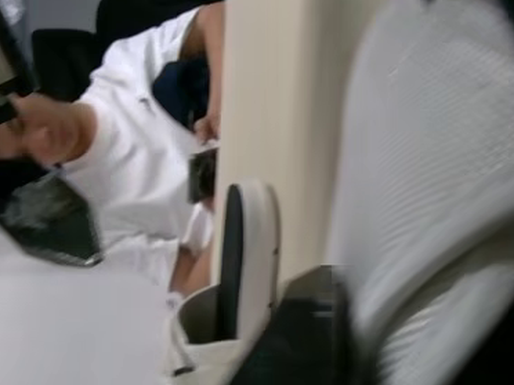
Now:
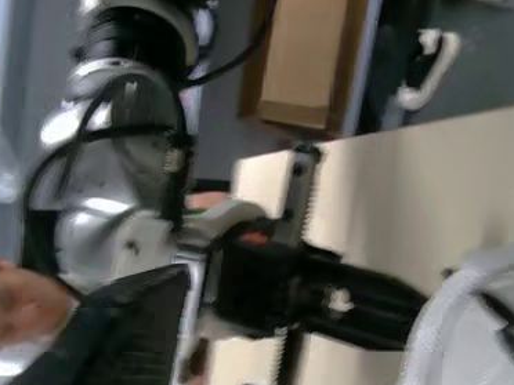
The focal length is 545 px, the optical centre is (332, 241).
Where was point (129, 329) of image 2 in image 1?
on the gripper
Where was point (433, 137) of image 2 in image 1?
out of view
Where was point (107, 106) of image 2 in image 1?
out of view
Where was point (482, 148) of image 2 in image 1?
out of view
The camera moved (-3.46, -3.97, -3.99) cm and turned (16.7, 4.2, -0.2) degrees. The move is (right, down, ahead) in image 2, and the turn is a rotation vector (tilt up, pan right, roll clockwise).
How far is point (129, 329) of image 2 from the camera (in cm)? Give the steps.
In image 1: it moves with the camera, so can't triangulate
Estimated depth ≈ 7.1 cm
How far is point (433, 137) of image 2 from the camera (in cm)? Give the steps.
In image 1: out of view, so can't triangulate
Estimated depth ≈ 28.5 cm
